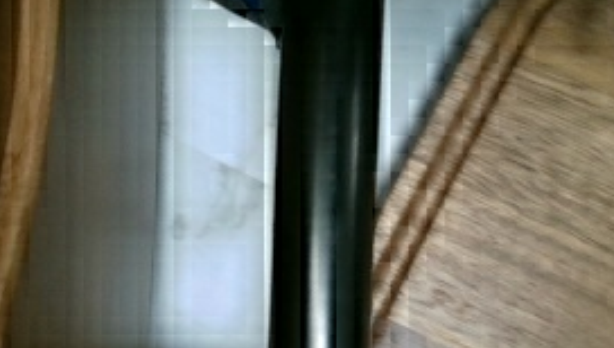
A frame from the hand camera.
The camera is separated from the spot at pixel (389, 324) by 0.20 m.
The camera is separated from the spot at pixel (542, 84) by 0.20 m.
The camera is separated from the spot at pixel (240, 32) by 0.21 m.
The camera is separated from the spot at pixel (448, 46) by 0.21 m.
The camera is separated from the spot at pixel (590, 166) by 0.20 m.
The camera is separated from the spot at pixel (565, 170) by 0.20 m.
